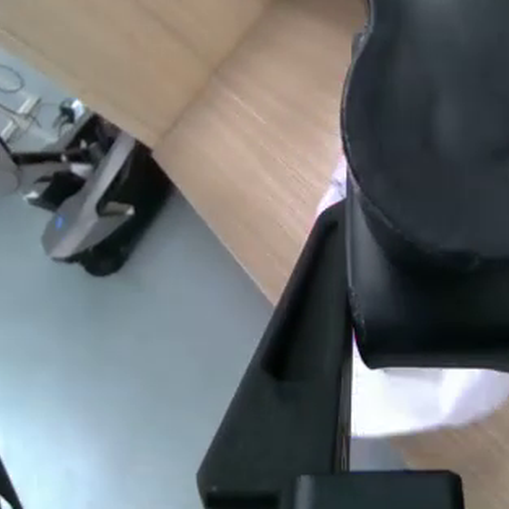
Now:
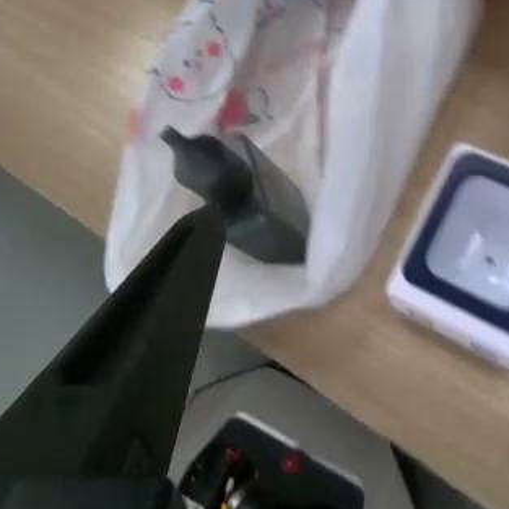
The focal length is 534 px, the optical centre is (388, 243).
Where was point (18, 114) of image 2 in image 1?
[243, 202]
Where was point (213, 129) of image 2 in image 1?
hidden
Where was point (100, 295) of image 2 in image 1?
hidden
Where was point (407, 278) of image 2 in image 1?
out of view
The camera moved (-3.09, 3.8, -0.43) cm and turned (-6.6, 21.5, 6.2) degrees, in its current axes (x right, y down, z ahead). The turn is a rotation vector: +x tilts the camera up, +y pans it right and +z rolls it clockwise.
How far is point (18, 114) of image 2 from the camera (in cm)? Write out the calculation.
Same point in image 1: (243, 202)
Lens distortion: small
With the camera's turn undone = (243, 202) rotated by (6.6, -21.5, -6.2) degrees = (-23, 156)
Disparity in y = 156 - 114 = 42 px
Pixels from centre = 156 - 243 = -87 px
Depth = (focal length * move down - pixels from centre * move ahead) / disparity = (534 * 3.8 - (-87) * (-0.43)) / 42 = (2029.2 - 37.41) / 42 = 1991.79 / 42 = 47.4 cm
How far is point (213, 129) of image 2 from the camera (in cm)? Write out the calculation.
Same point in image 1: hidden, so can't triangulate
Estimated depth: about 38.5 cm
